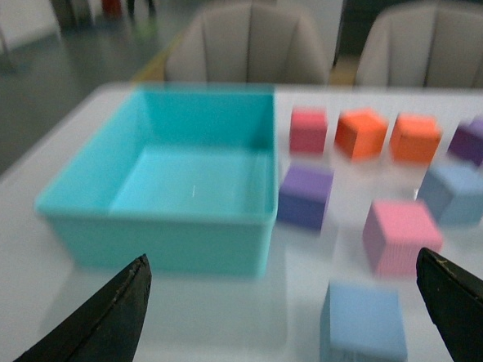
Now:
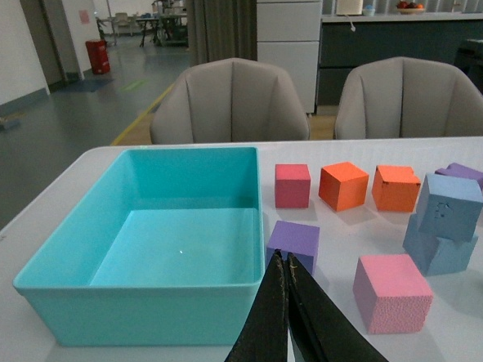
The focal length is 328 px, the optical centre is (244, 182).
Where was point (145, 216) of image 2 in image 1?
[159, 156]
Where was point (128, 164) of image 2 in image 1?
[142, 104]
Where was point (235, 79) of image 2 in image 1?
[254, 20]
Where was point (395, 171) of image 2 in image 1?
[416, 121]
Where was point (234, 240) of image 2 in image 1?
[247, 182]
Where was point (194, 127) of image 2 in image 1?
[209, 72]
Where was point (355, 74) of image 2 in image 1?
[382, 20]
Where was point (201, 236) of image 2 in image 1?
[214, 177]
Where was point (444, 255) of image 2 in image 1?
[458, 205]
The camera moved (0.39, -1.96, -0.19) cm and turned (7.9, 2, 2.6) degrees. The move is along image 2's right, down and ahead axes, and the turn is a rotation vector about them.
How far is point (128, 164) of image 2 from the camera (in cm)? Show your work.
Same point in image 1: (142, 104)
Lens distortion: small
Without the rotation = (142, 104) rotated by (-7.9, -2, -2.6) degrees = (129, 155)
Shift in y = 155 - 164 = -9 px, too small to triangulate
Estimated depth: about 57.0 cm
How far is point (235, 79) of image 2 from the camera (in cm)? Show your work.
Same point in image 1: (254, 20)
Lens distortion: small
Without the rotation = (254, 20) rotated by (-7.9, -2, -2.6) degrees = (236, 73)
Shift in y = 73 - 79 = -6 px, too small to triangulate
Estimated depth: about 103.1 cm
